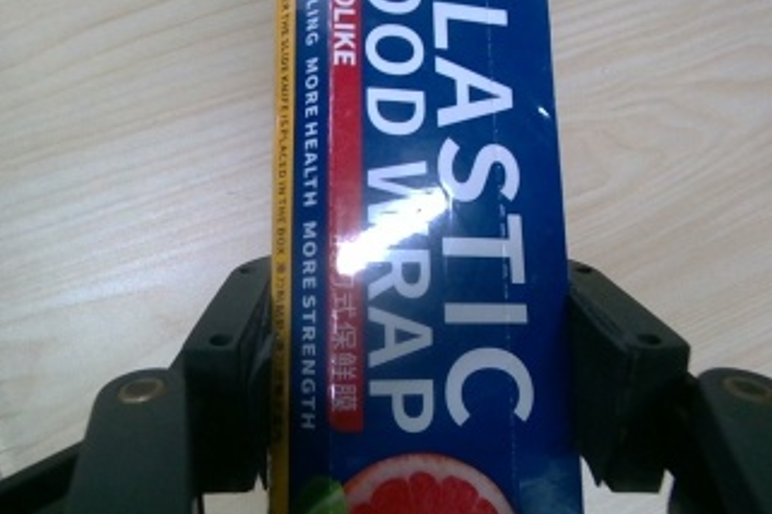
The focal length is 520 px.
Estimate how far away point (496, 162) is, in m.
0.089
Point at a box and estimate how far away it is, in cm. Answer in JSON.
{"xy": [426, 459], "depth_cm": 7.7}
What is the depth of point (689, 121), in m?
0.241
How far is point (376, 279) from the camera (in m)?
0.082
